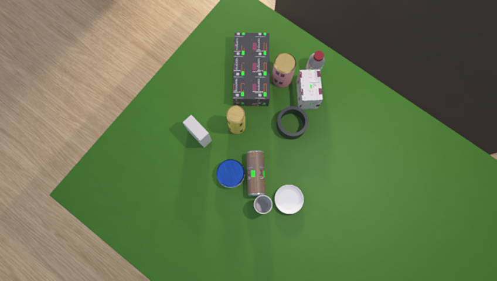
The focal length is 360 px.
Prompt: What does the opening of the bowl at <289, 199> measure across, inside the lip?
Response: 3.3 in

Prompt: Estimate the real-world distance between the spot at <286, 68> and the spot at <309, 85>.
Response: 3.6 in

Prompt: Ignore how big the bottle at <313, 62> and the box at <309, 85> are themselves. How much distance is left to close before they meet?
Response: 0.4 in

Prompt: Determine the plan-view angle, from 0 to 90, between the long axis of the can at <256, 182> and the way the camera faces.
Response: 2 degrees

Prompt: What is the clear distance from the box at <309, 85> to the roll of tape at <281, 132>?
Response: 0.4 in

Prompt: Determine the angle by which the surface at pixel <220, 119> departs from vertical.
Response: 90 degrees

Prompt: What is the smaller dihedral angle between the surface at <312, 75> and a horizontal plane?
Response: 0 degrees

